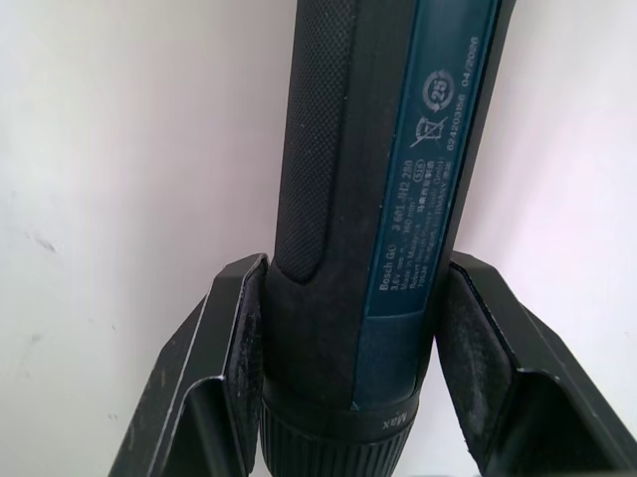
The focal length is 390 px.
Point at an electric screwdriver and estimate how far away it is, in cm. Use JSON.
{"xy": [392, 79], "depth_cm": 5.8}
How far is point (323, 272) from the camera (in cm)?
6.9
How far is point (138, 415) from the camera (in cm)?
5.6
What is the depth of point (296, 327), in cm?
7.4
